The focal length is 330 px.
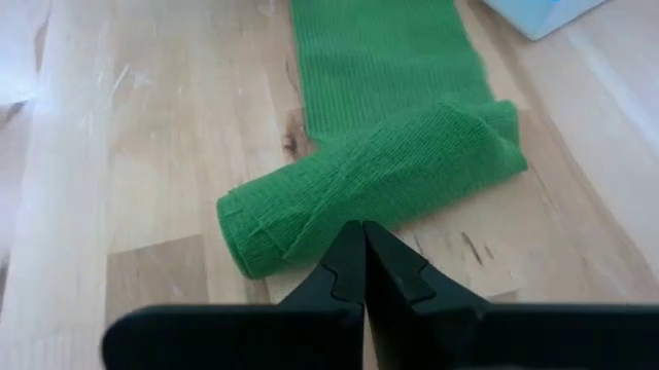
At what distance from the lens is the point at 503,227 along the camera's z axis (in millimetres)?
150

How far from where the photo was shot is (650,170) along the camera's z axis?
15.8 centimetres

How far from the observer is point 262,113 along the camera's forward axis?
181mm

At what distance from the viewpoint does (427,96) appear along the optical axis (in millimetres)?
179

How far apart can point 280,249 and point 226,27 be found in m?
0.16

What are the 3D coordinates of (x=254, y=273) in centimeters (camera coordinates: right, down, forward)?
(-2.8, 3.4, 12.6)

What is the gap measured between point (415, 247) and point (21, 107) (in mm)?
230

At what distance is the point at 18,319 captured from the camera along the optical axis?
0.14 metres

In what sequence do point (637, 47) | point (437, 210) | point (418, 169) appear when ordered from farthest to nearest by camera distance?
1. point (637, 47)
2. point (437, 210)
3. point (418, 169)

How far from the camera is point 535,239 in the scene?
5.77 inches

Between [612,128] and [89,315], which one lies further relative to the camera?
[612,128]

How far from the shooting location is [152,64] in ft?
0.66

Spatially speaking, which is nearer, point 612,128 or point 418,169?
point 418,169

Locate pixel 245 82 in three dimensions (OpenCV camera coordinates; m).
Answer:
(-0.047, -0.058, 0.191)

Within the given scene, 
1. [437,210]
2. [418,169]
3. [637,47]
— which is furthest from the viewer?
[637,47]

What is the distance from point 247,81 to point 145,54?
0.229 ft

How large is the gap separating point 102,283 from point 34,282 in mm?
31

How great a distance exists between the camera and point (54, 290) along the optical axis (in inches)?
5.74

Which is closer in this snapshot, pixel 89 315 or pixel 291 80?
pixel 89 315

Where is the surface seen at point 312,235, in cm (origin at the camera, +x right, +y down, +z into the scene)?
(-0.6, 1.9, 12.1)

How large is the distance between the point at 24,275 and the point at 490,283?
20.6 centimetres

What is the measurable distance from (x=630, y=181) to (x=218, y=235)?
195mm

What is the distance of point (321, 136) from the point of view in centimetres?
17.2
